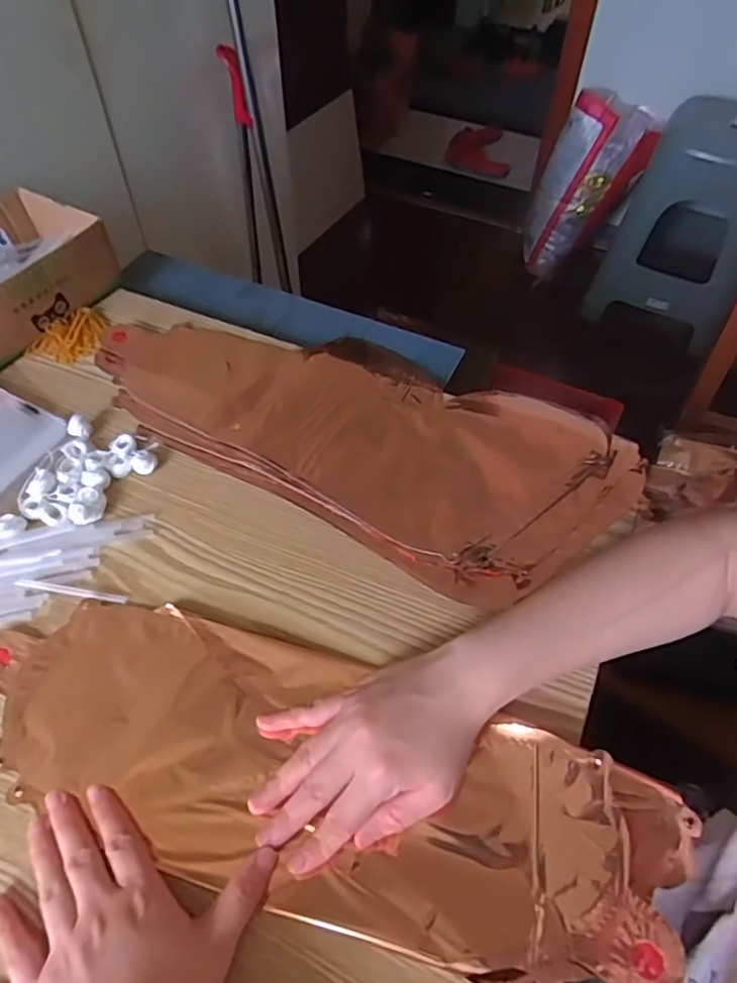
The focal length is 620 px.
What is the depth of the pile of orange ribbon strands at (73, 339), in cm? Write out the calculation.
Endpoints: (31, 354), (107, 318)
Actual size ≈ 8.1 cm
Size in the image = √((107 - 31)² + (354 - 318)²) = 84 px
Depth = focal length × actual size / size in the image = 620 × 8.1 / 84 = 59.8 cm
